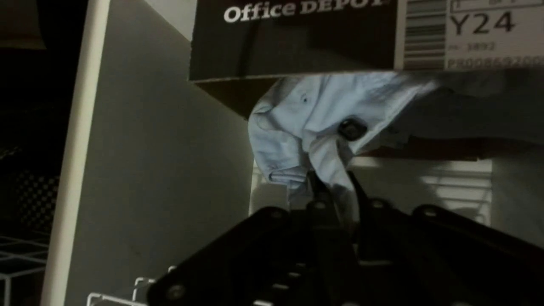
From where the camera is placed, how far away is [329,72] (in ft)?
0.501

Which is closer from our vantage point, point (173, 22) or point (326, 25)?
point (326, 25)

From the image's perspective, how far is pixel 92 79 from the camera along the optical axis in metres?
0.207

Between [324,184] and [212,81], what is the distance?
3.61 inches

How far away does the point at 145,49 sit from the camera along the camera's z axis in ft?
0.810

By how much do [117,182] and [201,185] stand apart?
0.115m

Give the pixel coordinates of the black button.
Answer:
[352, 129]

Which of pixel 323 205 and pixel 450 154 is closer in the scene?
pixel 323 205

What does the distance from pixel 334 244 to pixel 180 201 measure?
0.773 feet

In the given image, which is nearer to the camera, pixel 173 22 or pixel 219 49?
pixel 219 49

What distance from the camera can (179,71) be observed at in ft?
0.952

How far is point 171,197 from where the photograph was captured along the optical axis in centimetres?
28.9

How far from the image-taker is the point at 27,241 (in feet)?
0.971

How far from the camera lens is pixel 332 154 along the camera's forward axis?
0.153 m

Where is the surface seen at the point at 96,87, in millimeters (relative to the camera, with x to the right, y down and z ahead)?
(-117, -45, 206)

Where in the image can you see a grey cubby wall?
(169, 169)

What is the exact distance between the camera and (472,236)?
10.5 cm

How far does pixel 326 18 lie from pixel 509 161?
0.309 metres

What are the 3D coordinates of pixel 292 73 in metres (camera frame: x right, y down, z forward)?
(0.009, -0.042, 0.159)
